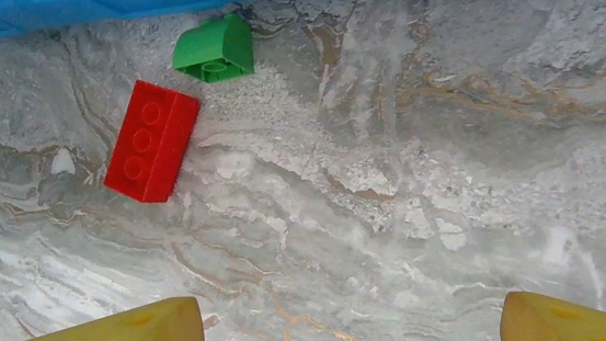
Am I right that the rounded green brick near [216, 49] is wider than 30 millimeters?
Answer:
Yes.
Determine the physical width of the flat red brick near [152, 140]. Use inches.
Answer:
I'd estimate 1.5 inches.
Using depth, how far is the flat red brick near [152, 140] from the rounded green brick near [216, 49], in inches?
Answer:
Looks like 2.5 inches.
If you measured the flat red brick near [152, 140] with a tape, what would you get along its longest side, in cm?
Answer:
6.4 centimeters end to end.
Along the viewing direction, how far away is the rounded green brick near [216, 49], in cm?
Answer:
Looks like 21.8 centimeters.
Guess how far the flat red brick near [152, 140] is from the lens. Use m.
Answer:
Close to 0.237 meters.
